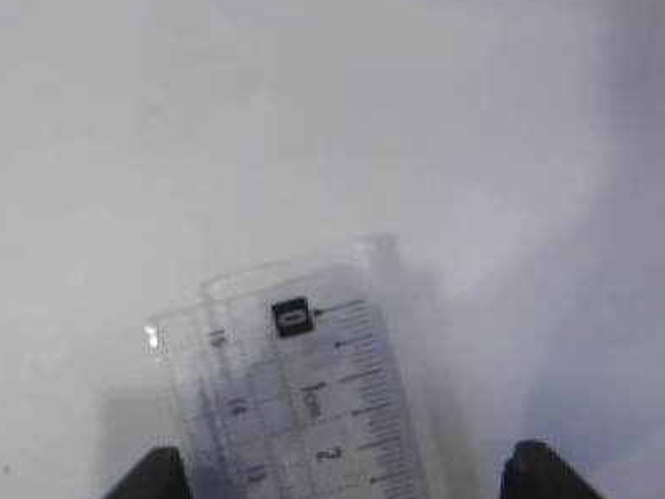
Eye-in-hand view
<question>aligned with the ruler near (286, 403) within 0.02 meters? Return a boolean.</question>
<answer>true</answer>
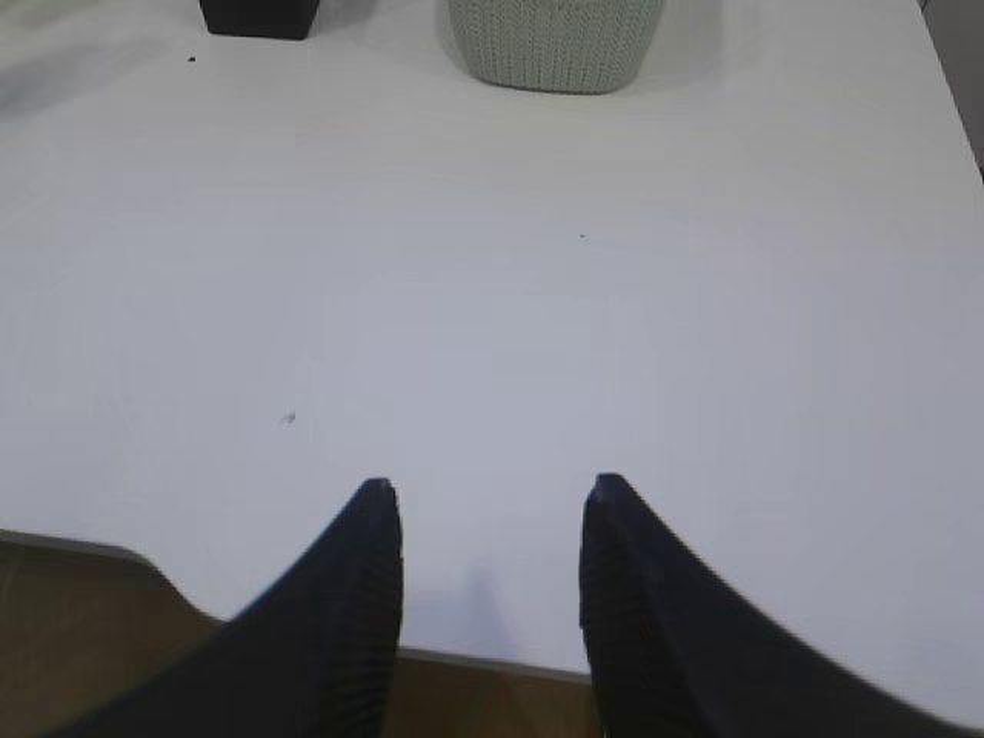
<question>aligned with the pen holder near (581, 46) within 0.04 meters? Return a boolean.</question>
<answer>false</answer>
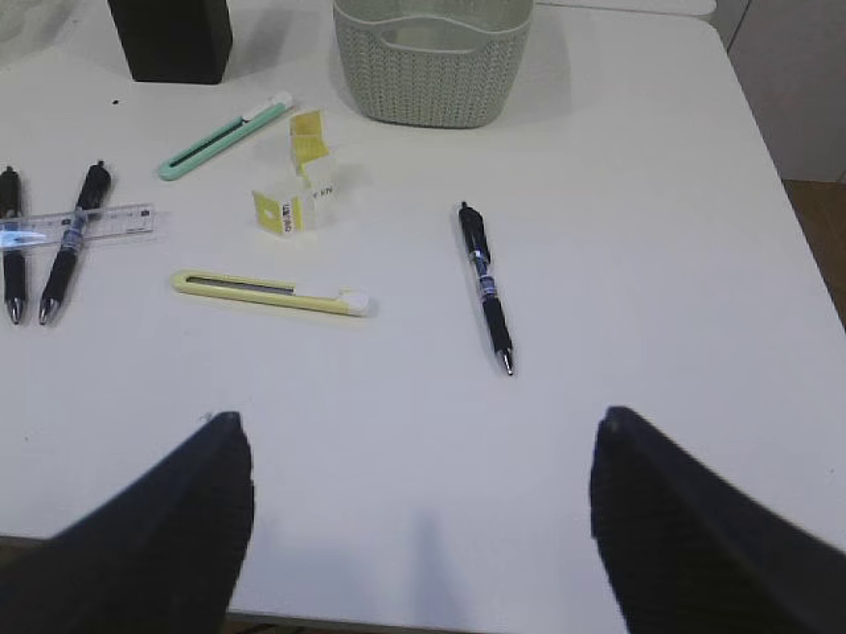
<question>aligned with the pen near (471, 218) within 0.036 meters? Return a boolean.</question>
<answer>false</answer>
